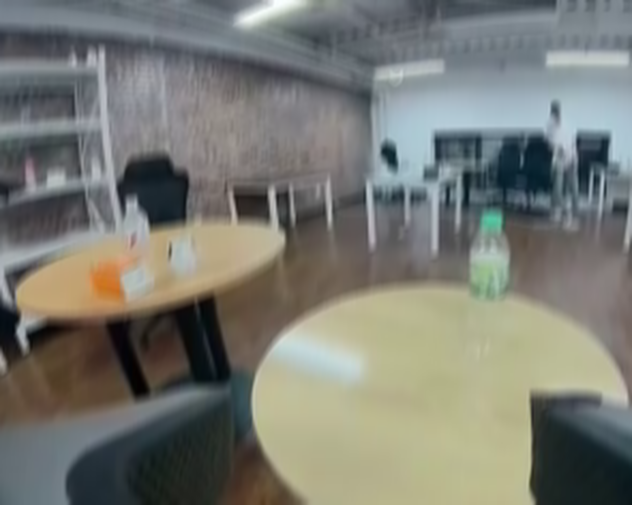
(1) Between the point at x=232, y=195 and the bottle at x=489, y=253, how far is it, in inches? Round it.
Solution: Somewhere around 153 inches.
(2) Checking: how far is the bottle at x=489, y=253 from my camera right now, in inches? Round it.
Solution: Maybe 17 inches.
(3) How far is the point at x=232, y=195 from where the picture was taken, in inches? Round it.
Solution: 159 inches or so.
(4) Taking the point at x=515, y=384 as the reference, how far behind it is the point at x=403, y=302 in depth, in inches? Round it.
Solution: By about 12 inches.
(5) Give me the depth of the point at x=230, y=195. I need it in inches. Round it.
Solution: I'd say 158 inches.
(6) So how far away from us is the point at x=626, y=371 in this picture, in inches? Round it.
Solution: Approximately 44 inches.
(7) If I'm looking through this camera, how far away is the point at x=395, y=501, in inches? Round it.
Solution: About 11 inches.
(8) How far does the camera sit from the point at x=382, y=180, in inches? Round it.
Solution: Its depth is about 124 inches.
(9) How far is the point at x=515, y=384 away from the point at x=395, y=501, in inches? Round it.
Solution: They're about 10 inches apart.
